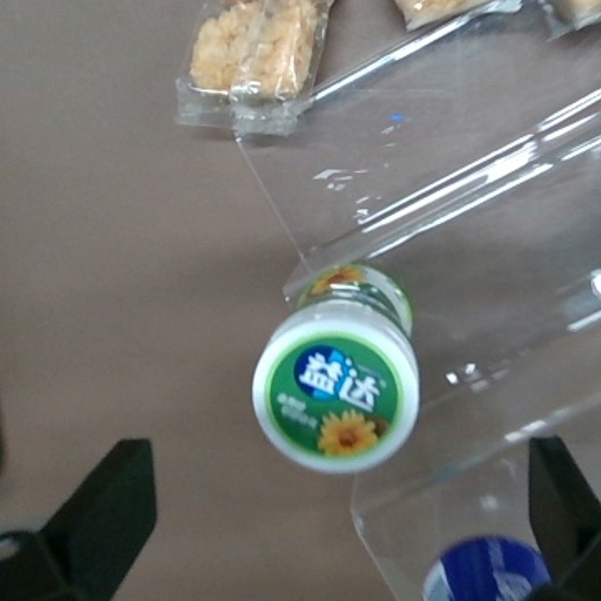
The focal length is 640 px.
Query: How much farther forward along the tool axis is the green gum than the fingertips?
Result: Approx. 5.3 centimeters.
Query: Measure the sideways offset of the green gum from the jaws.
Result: Left by 0.7 centimeters.
